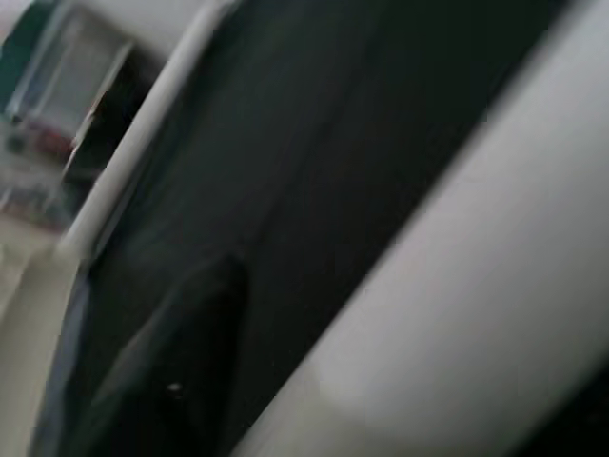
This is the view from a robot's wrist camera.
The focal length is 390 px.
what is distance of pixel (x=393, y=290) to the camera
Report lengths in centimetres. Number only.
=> 6.5
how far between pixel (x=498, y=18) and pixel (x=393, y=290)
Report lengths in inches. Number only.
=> 3.0
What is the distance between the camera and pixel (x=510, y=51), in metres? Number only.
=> 0.082
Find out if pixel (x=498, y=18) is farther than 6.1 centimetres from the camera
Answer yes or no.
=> yes
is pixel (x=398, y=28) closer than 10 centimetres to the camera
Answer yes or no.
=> no
